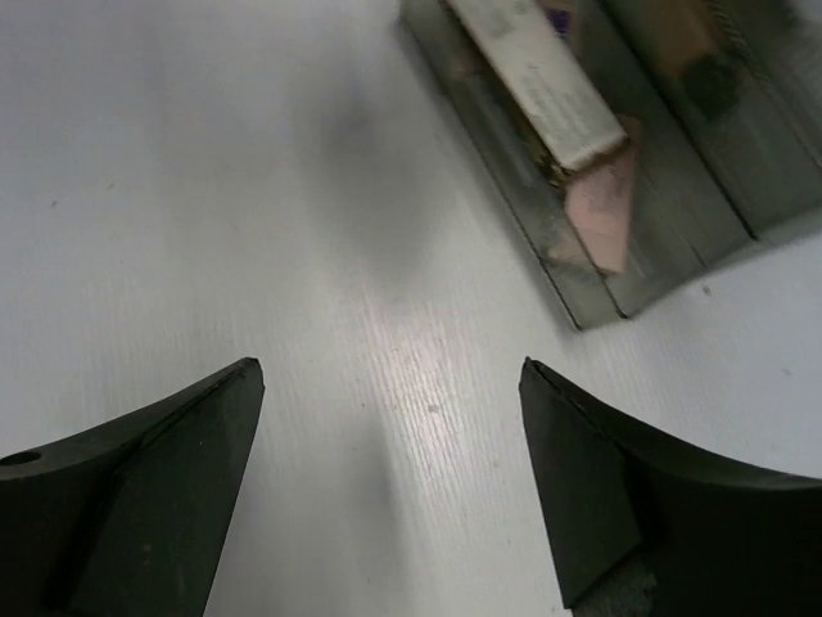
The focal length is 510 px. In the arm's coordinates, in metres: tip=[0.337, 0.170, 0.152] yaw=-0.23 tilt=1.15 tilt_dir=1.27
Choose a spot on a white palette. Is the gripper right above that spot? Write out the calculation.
White palette: at (533, 77)
Where the gripper would land: (361, 406)
Gap right in the picture ≈ 0.093 m
Gap up in the picture ≈ 0.190 m
Picture right, in the arm's axes = (cos(yaw), sin(yaw)) = (cos(-0.23), sin(-0.23)) = (0.974, -0.228)
Picture up, in the arm's axes = (-sin(yaw), cos(yaw)) = (0.228, 0.974)
Move = gap right × picture right + gap up × picture up = 0.093 × (0.974, -0.228) + 0.190 × (0.228, 0.974) = (0.134, 0.164) m
Goal = tip + move = (0.337, 0.170) + (0.134, 0.164) = (0.471, 0.334) m
Length of the move = √(0.134² + 0.164²) = 0.212 m
Lined up (within 0.02 m)? 0.212 ≥ 0.02, so no
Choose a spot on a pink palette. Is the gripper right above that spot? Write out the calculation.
Pink palette: at (597, 206)
Where the gripper would land: (361, 406)
Gap right in the picture ≈ 0.139 m
Gap up in the picture ≈ 0.121 m
Picture right, in the arm's axes = (cos(yaw), sin(yaw)) = (cos(-0.23), sin(-0.23)) = (0.974, -0.228)
Picture up, in the arm's axes = (-sin(yaw), cos(yaw)) = (0.228, 0.974)
Move = gap right × picture right + gap up × picture up = 0.139 × (0.974, -0.228) + 0.121 × (0.228, 0.974) = (0.163, 0.086) m
Goal = tip + move = (0.337, 0.170) + (0.163, 0.086) = (0.500, 0.256) m
Length of the move = √(0.163² + 0.086²) = 0.184 m
Lined up (within 0.02 m)? 0.184 ≥ 0.02, so no
